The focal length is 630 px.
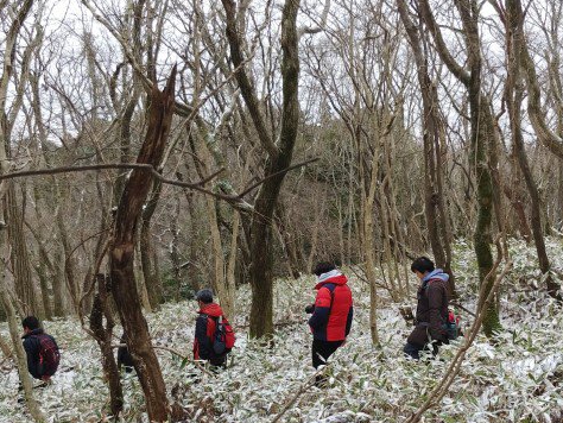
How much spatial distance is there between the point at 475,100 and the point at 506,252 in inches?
171

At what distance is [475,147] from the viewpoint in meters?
8.35

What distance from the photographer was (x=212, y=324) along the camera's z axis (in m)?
7.63

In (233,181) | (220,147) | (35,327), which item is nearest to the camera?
(35,327)

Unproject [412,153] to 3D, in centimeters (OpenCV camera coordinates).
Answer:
(481, -210, 2322)

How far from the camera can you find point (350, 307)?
773cm

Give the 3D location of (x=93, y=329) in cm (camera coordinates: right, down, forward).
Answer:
(-176, 110, 583)

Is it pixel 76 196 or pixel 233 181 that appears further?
pixel 76 196

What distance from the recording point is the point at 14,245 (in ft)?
52.0

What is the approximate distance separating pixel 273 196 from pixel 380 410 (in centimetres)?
388

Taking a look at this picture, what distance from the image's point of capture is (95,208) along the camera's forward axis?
24842mm

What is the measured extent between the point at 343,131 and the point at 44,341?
16.7m

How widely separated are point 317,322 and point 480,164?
2.92 metres

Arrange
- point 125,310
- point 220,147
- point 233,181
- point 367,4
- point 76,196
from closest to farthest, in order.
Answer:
point 125,310
point 367,4
point 220,147
point 233,181
point 76,196

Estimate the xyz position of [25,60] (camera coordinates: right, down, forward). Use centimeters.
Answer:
(-386, -227, 964)

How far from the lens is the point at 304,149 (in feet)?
77.5

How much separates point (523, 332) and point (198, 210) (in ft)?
52.2

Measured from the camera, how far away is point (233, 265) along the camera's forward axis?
41.2 ft

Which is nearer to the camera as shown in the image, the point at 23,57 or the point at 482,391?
the point at 482,391

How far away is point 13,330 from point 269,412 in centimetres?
309

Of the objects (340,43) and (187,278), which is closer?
(340,43)

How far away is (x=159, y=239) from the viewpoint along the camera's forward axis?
23459mm

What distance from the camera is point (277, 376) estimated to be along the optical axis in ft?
22.9
